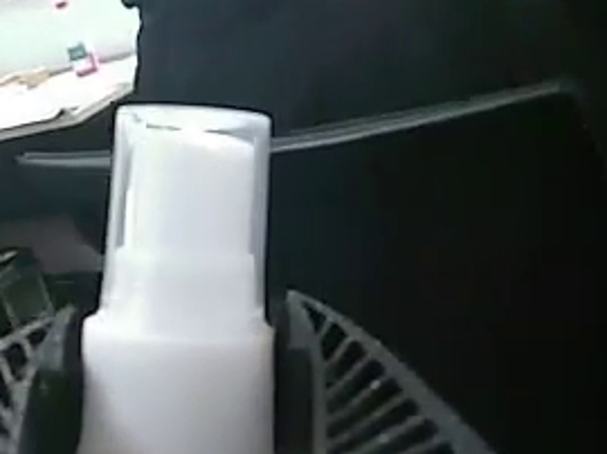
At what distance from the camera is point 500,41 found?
62.6 centimetres

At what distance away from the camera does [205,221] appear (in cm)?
12.4

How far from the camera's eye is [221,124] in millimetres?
126

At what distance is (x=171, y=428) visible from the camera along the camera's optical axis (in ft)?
0.403

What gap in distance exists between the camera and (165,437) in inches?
4.84

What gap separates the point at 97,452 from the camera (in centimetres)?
12.5

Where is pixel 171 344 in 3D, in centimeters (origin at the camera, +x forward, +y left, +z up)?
(12.2, 1.6, -1.4)

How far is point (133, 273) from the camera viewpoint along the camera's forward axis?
0.406 ft

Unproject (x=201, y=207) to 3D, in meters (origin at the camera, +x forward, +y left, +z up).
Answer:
(0.124, 0.013, 0.002)

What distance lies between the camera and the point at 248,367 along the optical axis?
0.124 metres

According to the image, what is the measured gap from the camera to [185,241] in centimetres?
12.4
